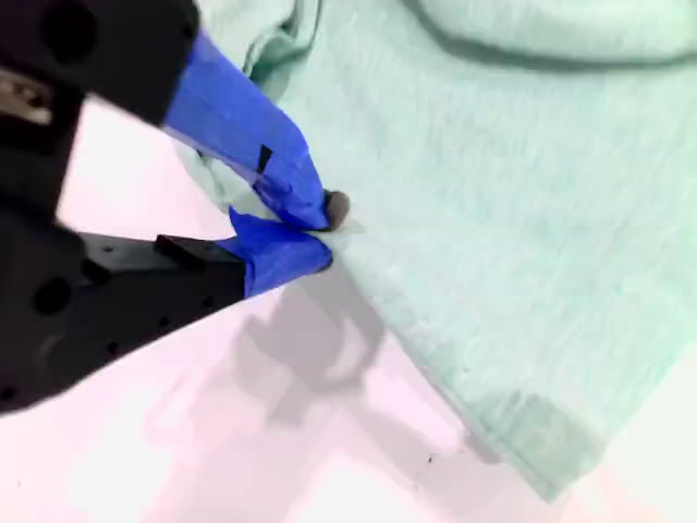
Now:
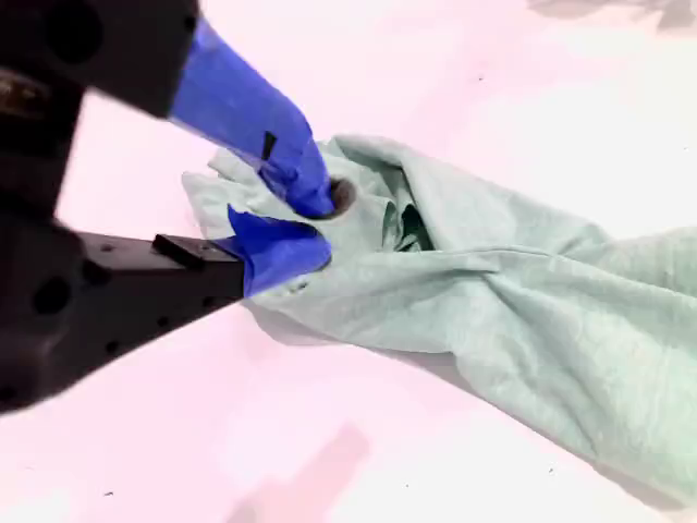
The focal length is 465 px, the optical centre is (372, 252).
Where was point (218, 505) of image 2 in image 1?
[176, 373]
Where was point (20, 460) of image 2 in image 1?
out of view
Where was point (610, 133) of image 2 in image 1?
out of view
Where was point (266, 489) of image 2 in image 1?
[221, 356]
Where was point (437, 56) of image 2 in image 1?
out of view
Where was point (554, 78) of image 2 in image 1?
out of view
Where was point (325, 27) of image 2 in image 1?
out of view
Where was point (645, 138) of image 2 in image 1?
out of view
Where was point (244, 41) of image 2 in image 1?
out of view
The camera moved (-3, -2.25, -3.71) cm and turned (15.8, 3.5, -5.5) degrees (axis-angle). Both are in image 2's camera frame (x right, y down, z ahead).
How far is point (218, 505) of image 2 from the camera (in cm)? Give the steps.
In image 1: (176, 373)
Lens distortion: too large to triangulate
Depth ~ 19.5 cm
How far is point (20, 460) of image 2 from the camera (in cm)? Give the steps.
In image 1: out of view, so can't triangulate
Depth ~ 24.1 cm
